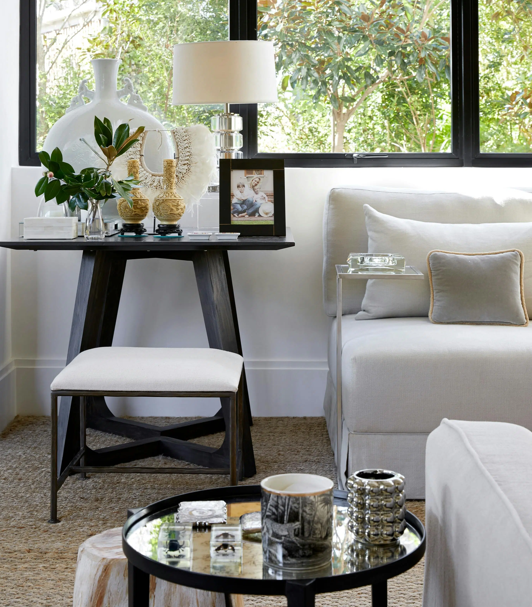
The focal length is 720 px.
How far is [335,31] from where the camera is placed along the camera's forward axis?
308 centimetres

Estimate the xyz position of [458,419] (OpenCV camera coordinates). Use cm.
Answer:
(56, 34, 209)

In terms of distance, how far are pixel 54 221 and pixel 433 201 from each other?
1382mm

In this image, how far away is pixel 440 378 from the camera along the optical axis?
2.05 metres

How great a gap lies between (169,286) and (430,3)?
1.65 meters

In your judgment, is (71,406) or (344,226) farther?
(344,226)

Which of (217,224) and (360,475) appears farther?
(217,224)

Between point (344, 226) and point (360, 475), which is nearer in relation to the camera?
point (360, 475)

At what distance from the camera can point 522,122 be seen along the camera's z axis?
3130mm

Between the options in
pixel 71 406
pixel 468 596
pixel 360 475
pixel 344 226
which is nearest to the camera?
pixel 468 596

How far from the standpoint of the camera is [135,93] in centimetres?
291

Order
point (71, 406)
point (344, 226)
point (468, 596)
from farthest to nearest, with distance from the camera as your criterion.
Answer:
point (344, 226)
point (71, 406)
point (468, 596)

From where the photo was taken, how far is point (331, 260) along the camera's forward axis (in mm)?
2735

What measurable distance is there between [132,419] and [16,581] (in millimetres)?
1362

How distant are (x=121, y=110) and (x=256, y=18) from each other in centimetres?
75

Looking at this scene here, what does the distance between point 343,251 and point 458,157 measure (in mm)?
819

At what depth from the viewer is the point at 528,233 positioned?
2539mm

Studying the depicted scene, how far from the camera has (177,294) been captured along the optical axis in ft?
10.1

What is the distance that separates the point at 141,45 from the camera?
309 cm

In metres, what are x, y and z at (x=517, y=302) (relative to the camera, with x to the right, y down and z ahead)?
(0.83, 0.00, 2.37)

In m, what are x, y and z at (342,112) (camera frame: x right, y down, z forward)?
(0.33, -0.83, 3.13)

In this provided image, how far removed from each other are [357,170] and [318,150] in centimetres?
22

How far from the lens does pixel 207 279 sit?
2359 mm
